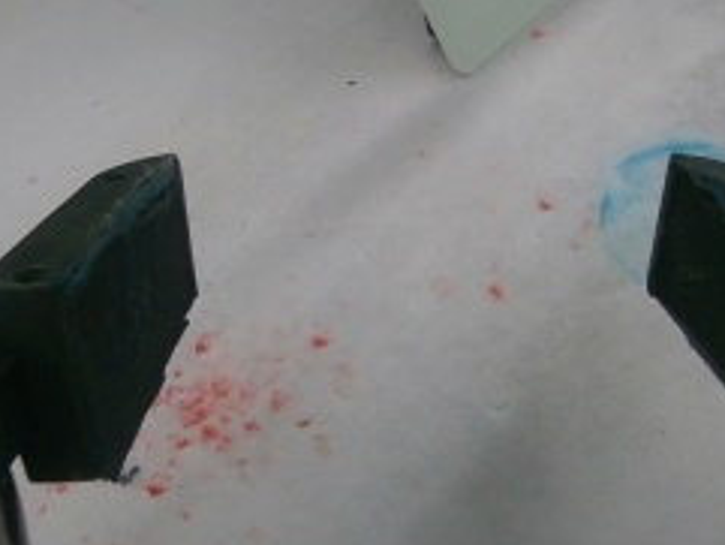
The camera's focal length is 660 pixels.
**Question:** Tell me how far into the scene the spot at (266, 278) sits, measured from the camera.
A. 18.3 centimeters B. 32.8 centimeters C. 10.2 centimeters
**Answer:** A. 18.3 centimeters

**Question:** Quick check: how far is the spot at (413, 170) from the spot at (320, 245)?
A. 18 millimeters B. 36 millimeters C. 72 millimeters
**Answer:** B. 36 millimeters

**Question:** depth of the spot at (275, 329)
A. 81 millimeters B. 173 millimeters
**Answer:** B. 173 millimeters

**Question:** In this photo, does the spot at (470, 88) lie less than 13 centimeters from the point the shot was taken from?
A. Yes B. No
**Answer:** B. No

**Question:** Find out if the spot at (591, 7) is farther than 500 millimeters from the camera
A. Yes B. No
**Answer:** B. No

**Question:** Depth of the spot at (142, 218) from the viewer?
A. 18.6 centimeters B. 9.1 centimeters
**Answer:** B. 9.1 centimeters

